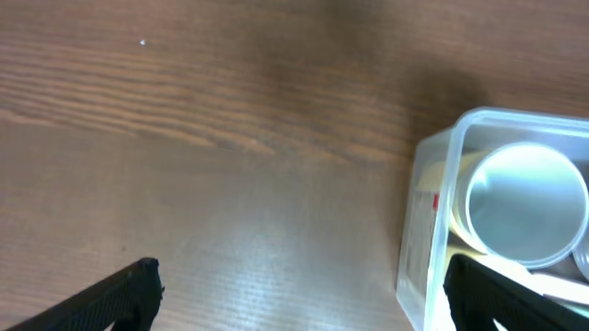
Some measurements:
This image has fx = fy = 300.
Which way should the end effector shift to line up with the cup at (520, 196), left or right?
right

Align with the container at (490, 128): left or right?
right

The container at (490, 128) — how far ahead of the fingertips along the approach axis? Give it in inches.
about 5.1 in

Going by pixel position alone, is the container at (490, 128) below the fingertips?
no

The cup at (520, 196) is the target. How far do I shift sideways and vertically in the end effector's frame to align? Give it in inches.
6.7 in to the right, 1.9 in down

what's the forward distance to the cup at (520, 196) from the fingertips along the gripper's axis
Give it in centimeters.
about 12.2 cm

